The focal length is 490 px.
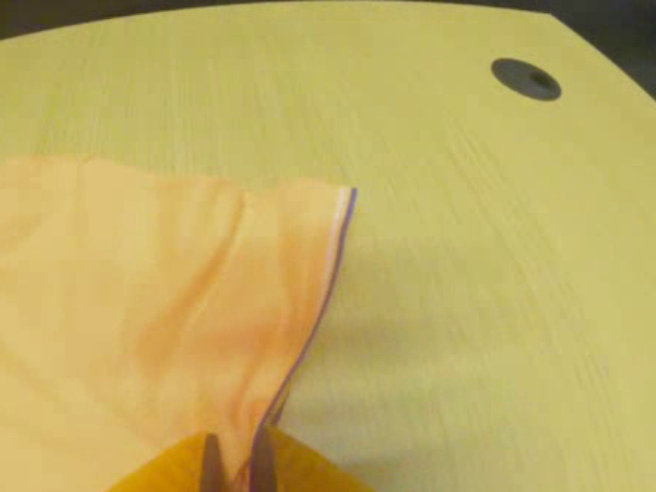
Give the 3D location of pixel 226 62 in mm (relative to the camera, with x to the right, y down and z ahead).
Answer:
(-60, -133, 275)

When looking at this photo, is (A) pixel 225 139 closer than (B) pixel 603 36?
Yes

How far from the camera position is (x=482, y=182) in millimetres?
223

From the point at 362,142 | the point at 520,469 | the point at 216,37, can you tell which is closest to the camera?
the point at 520,469

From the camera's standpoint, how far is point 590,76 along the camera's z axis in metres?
0.318

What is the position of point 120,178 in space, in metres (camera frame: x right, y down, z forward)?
(-0.095, -0.036, 0.202)

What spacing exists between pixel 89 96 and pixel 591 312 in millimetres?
295

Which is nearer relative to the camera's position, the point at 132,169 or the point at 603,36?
the point at 132,169

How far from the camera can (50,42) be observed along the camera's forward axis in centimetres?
29.0

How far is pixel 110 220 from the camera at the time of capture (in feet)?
0.610

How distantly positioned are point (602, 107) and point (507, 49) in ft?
0.297

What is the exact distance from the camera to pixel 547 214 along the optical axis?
213 mm

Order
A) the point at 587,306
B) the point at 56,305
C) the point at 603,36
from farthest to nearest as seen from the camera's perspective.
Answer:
the point at 603,36, the point at 587,306, the point at 56,305

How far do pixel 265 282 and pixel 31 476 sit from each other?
11.6 cm

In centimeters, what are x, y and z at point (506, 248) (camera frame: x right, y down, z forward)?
(7.9, 0.2, 19.7)

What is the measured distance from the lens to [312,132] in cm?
23.4

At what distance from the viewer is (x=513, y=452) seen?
14.0 cm

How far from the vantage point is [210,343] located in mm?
157

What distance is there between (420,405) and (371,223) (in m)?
0.087

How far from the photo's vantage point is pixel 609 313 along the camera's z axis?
0.180 meters

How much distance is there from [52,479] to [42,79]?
27.7 centimetres

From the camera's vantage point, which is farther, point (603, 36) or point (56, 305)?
point (603, 36)

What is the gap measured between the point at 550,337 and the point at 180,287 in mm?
146
